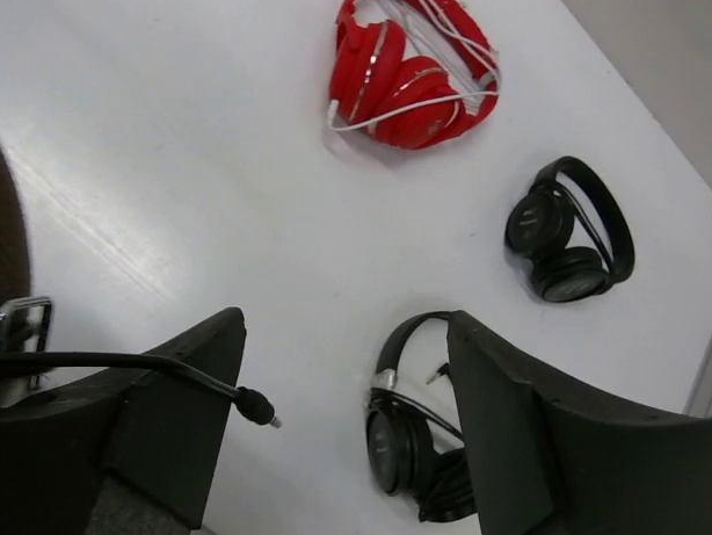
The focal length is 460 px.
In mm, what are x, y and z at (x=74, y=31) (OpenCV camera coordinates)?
(-217, -181, 347)

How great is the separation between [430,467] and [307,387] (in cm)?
11.3

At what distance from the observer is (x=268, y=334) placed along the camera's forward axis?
0.368 m

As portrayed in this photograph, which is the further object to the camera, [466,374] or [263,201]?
[263,201]

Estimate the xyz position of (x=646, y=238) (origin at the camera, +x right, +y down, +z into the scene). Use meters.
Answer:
(0.366, -0.037, 0.563)

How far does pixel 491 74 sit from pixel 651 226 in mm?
297

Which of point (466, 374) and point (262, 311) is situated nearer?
point (466, 374)

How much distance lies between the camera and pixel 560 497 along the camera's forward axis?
67 millimetres

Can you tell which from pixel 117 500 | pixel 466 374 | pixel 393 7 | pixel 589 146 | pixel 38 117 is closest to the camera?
pixel 117 500

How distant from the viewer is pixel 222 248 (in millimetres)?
364

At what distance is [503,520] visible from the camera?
93 mm

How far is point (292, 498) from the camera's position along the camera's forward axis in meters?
0.355

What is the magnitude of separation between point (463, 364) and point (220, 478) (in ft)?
0.905

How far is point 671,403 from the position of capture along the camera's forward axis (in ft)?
1.767

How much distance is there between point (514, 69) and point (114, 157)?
1.423 ft

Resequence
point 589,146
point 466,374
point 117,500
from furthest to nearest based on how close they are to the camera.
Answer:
point 589,146 → point 466,374 → point 117,500

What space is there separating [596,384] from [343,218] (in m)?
0.335

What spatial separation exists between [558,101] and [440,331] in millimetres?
328

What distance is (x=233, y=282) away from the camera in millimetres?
364

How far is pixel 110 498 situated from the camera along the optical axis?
0.243 ft

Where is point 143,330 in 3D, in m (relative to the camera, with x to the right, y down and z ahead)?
(-0.156, 0.046, 0.334)

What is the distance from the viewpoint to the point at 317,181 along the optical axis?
0.404 meters

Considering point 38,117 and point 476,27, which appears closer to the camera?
point 38,117
